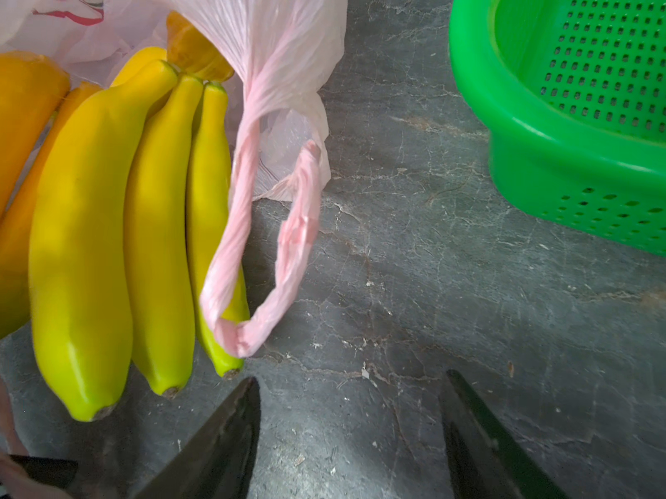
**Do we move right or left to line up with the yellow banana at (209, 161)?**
left

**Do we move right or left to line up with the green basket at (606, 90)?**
right

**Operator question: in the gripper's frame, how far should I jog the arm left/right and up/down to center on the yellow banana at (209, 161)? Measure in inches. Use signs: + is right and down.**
(-3.4, -2.0)

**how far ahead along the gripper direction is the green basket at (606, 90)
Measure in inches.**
5.7

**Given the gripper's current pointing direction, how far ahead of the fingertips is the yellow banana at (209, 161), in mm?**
111

